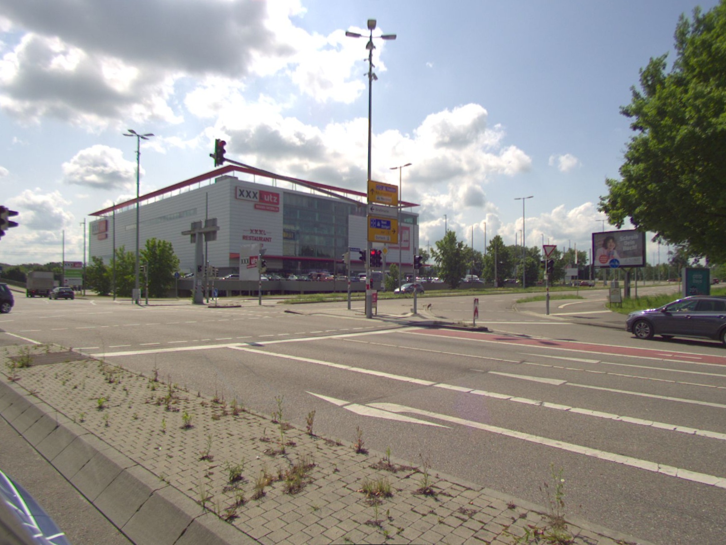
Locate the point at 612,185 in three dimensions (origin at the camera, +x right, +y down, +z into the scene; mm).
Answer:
(13434, -4546, 23900)

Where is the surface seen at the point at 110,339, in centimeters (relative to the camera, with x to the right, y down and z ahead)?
(-655, 169, 1202)

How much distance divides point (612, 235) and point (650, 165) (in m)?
16.3

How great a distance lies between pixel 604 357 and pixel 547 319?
13.0m

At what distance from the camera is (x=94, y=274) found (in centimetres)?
7736

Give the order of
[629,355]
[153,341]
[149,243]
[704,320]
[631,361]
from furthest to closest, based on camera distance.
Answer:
[149,243] > [704,320] > [153,341] > [629,355] > [631,361]

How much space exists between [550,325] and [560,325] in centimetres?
39

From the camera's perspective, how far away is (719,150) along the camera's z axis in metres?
17.9

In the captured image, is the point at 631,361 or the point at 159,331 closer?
the point at 631,361

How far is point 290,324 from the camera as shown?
17.4 m

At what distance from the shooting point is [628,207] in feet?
72.3

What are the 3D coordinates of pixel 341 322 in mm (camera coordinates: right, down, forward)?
(-875, 2041, 18955)

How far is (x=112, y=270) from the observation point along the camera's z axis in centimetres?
6957

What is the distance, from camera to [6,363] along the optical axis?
7073 millimetres

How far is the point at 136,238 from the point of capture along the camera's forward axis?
39542 mm

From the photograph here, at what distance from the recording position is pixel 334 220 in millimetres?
59917

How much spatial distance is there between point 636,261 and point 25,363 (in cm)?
3679

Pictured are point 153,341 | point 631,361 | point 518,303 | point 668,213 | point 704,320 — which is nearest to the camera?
point 631,361

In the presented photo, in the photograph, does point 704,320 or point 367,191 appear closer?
point 704,320

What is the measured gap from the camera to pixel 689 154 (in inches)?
719

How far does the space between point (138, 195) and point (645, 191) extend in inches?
1492

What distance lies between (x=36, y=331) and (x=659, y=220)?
26.2 meters

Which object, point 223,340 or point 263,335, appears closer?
point 223,340
